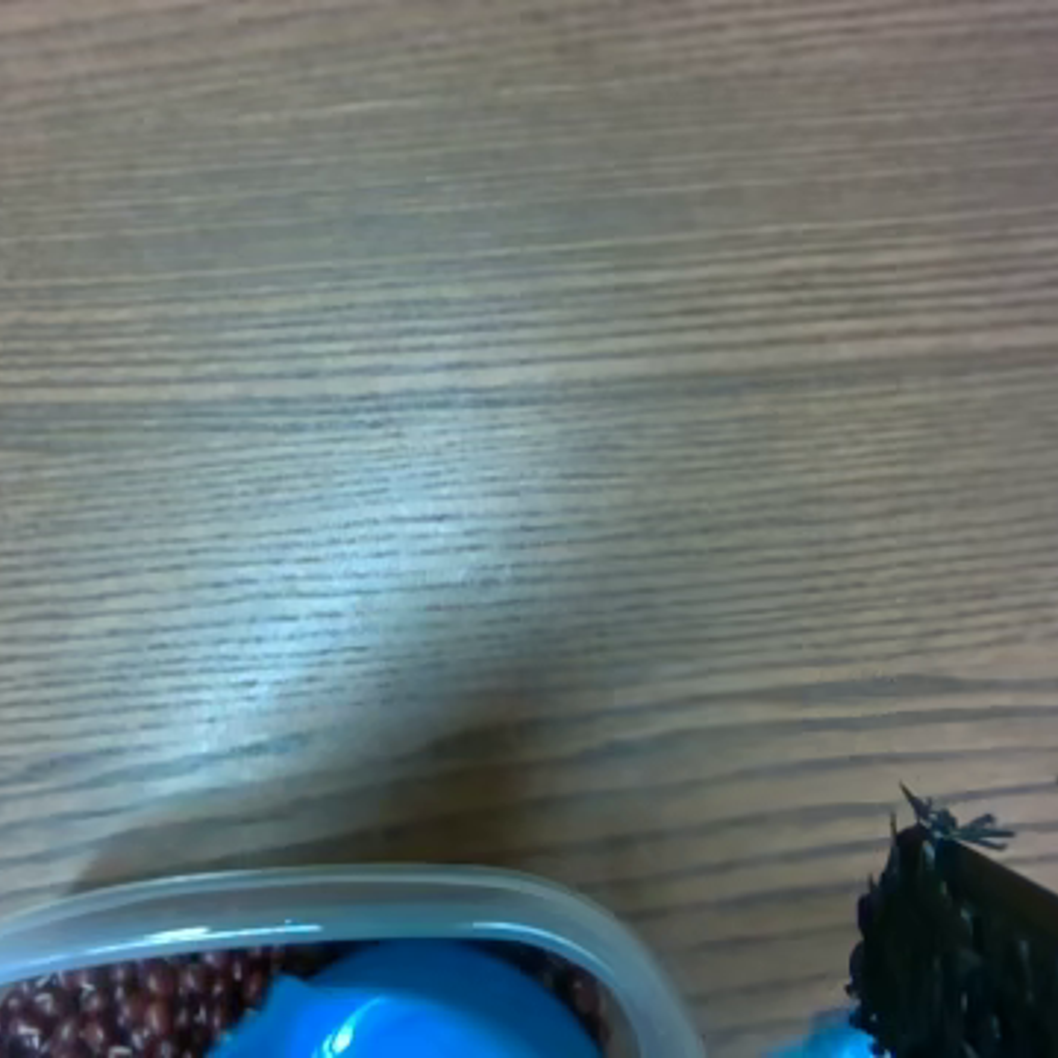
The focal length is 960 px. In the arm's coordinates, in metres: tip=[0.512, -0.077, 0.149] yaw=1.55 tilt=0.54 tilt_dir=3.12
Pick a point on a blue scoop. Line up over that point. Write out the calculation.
Blue scoop: at (415, 1000)
Going straight down, the gripper lands at: (417, 725)
Offset right in the picture ≈ 0.001 m
Offset up in the picture ≈ -0.039 m
Picture right, in the arm's axes = (cos(yaw), sin(yaw)) = (cos(1.55), sin(1.55)) = (0.021, 1.000)
Picture up, in the arm's axes = (-sin(yaw), cos(yaw)) = (-1.000, 0.021)
Move = offset right * picture right + offset up * picture up = 0.001 * (0.021, 1.000) + (-0.039) * (-1.000, 0.021) = (0.039, 0.000) m
Goal = tip + move = (0.512, -0.077) + (0.039, 0.000) = (0.551, -0.077) m
Distance to move = sqrt(0.039^2 + 0.000^2) = 0.039 m
Already lined up (within 0.02 m)? 0.039 >= 0.02, so no
